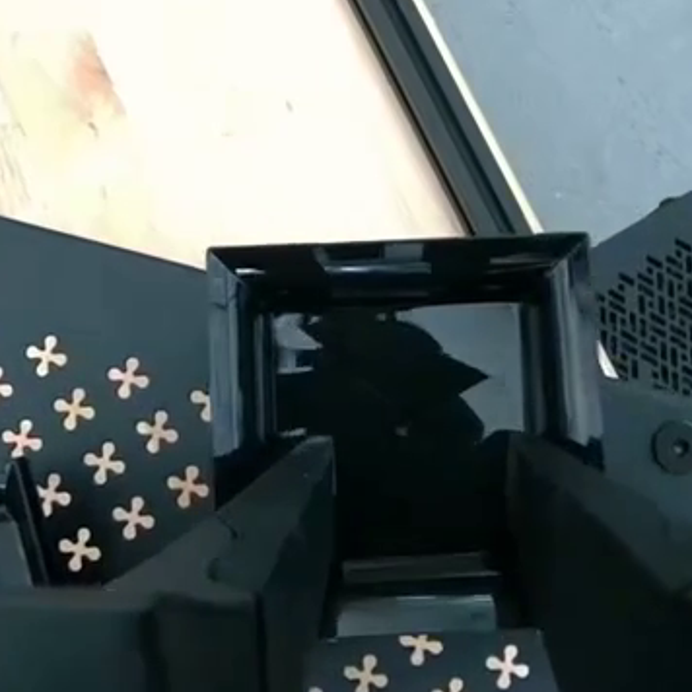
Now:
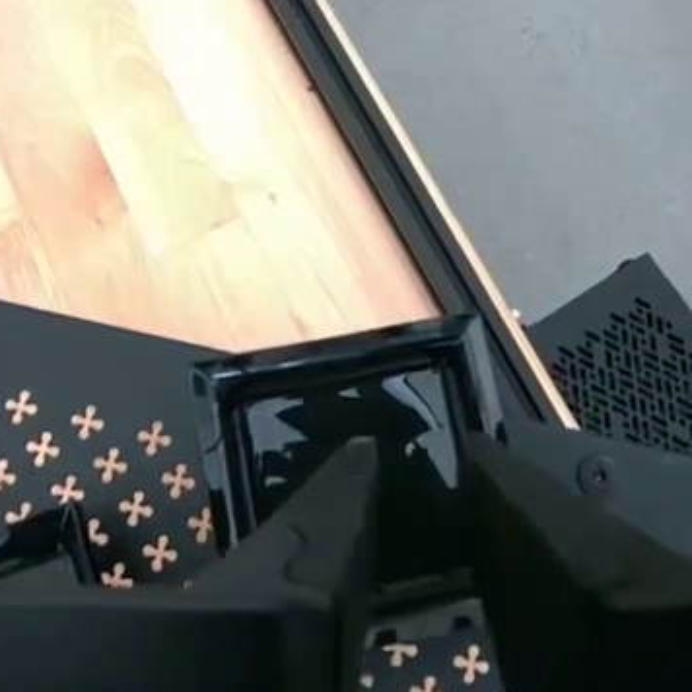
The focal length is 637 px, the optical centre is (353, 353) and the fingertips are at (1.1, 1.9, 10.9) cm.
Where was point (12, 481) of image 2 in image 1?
out of view
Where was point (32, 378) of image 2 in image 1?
out of view
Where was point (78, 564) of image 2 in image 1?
[25, 532]
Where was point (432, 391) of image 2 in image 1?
[505, 325]
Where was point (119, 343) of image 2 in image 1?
[96, 260]
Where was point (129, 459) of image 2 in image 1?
[97, 403]
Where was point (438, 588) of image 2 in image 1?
[469, 571]
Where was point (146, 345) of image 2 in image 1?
[129, 264]
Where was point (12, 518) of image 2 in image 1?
out of view
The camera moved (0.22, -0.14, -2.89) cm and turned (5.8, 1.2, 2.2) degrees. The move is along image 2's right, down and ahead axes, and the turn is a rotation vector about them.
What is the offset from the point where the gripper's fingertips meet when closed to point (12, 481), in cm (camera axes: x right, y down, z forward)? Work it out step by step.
In image 1: out of view, so can't triangulate
Depth ≈ 13.5 cm
Right of the camera = (x − centre x) × depth / focal length = (12 − 353) × 13.5 / 637 = -7.2 cm
Down from the camera = (y − centre y) × depth / focal length = (481 − 353) × 13.5 / 637 = 2.7 cm
Offset = (right, down, depth) − fingertips = (-7.2, 2.7, 13.5) − (1.1, 1.9, 10.9) = (-8.3, 0.8, 2.6) cm
Between the fingers? no
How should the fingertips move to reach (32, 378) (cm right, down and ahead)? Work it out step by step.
In image 1: out of view, so can't triangulate
Depth ≈ 14.1 cm
Right of the camera = (x − centre x) × depth / focal length = (32 − 353) × 14.1 / 637 = -7.1 cm
Down from the camera = (y − centre y) × depth / focal length = (378 − 353) × 14.1 / 637 = 0.6 cm
Offset = (right, down, depth) − fingertips = (-7.1, 0.6, 14.1) − (1.1, 1.9, 10.9) = (-8.2, -1.3, 3.2) cm
Between the fingers? no
